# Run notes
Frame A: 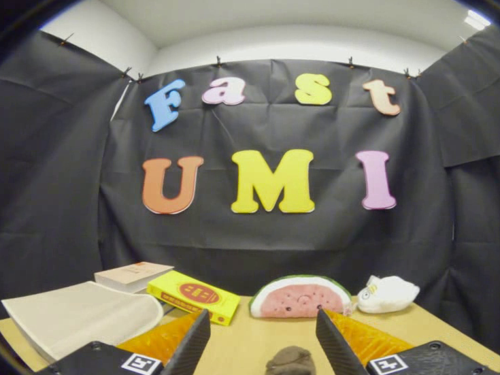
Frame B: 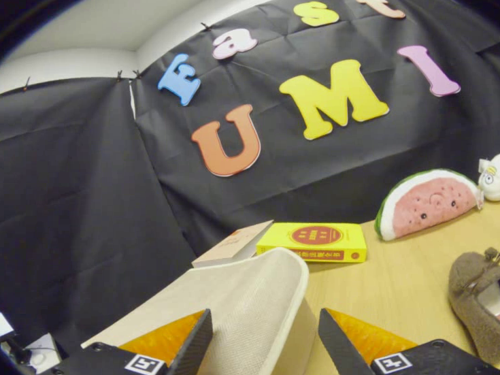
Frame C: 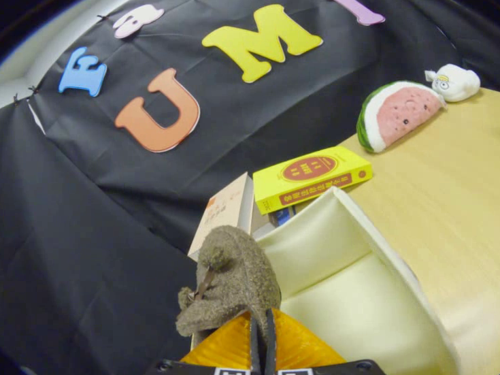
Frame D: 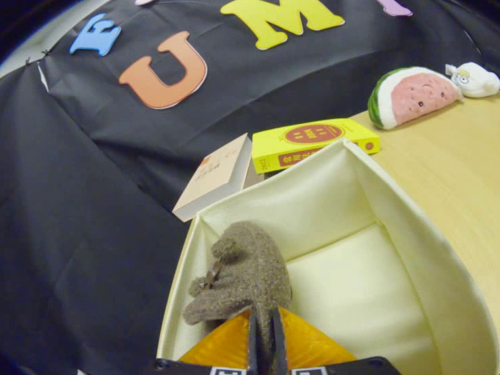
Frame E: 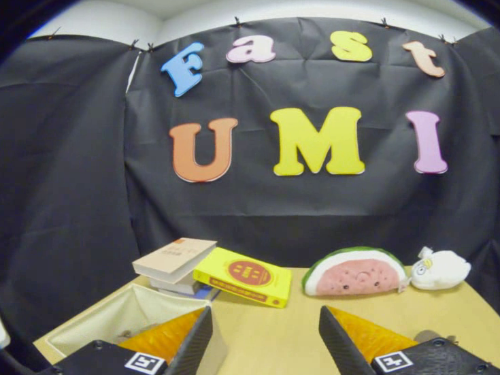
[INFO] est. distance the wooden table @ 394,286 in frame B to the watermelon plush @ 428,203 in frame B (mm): 256
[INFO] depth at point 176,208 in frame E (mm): 987
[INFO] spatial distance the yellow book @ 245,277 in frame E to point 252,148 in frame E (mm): 575
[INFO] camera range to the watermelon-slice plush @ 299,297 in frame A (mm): 516
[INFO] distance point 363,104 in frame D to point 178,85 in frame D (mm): 674
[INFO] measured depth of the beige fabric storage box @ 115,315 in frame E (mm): 298
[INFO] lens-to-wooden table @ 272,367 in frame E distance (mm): 265
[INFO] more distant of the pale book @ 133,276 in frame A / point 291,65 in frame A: point 291,65 in frame A
